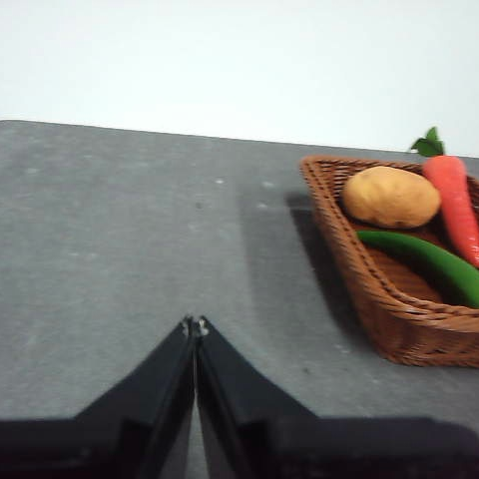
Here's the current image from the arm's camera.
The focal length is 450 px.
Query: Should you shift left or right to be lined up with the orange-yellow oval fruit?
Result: right
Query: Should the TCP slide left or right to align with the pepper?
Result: right
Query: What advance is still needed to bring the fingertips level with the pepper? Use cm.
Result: 24.1 cm
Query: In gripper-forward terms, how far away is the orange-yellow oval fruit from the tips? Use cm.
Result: 33.5 cm
